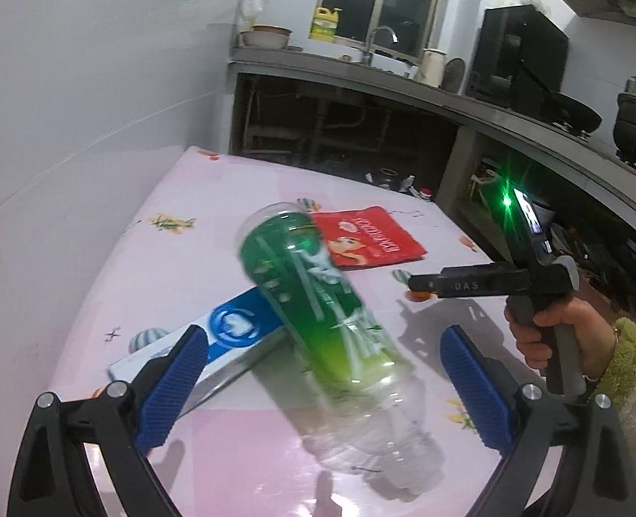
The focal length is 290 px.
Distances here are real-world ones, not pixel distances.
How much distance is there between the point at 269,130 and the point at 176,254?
1.353 metres

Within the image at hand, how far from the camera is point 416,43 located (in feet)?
4.593

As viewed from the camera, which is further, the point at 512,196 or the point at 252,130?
the point at 252,130

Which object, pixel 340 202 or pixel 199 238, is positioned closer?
pixel 199 238

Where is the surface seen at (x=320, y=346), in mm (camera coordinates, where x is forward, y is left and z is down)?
(171, -2, 53)

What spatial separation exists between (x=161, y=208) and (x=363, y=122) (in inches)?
49.07

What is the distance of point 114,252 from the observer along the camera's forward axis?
286 mm

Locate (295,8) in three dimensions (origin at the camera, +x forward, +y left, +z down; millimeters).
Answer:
(1135, 124, -1330)

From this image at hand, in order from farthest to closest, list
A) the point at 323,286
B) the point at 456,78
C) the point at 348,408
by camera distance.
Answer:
the point at 456,78
the point at 323,286
the point at 348,408

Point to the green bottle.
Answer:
(321, 310)

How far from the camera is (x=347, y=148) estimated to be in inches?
57.03

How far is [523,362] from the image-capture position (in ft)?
0.871

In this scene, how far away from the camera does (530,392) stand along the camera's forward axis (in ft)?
0.205

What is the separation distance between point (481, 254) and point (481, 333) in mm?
217

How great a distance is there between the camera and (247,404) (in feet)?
0.624

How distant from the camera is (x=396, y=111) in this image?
1313mm

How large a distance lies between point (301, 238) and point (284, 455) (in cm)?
15.1

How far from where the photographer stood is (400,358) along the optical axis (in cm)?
17.0
